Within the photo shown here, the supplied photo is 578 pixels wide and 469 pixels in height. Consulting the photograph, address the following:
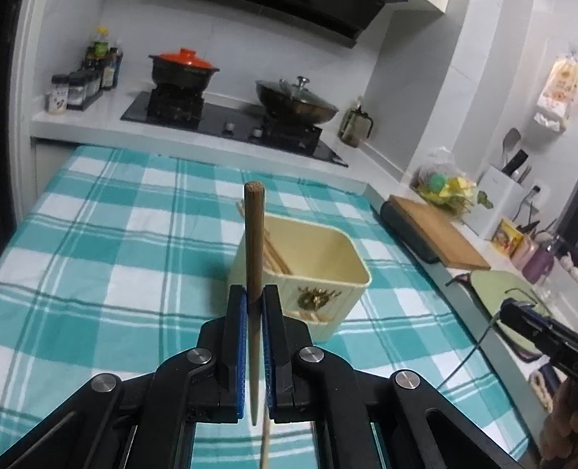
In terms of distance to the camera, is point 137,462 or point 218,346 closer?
point 137,462

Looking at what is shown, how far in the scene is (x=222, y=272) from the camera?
48.9 cm

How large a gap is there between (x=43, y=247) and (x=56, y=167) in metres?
0.456

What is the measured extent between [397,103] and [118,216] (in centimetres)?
115.7

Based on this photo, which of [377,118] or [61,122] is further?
[377,118]

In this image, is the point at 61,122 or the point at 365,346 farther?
the point at 61,122

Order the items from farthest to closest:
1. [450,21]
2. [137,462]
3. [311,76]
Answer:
[311,76] → [450,21] → [137,462]

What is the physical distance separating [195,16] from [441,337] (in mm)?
1343

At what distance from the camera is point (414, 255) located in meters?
0.760

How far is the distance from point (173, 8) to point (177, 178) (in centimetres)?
83.0

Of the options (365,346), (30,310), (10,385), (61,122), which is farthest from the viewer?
(61,122)

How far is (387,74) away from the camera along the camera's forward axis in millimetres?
1230

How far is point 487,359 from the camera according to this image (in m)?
0.518

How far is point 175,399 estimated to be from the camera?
0.198ft

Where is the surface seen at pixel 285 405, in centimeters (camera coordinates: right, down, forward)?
(0.0, 4.1, 6.7)

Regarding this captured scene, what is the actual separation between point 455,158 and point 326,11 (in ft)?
2.566

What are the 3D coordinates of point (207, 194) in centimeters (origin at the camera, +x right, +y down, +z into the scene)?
(-18.3, -8.9, 67.4)

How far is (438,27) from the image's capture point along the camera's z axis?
92.1 cm

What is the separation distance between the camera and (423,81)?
1.028 m

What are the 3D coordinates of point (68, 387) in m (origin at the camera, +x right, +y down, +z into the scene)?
(-0.225, 0.169, 0.236)

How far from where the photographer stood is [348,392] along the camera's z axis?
67 mm

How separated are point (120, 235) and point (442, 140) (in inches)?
45.17

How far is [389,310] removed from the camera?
0.559 m
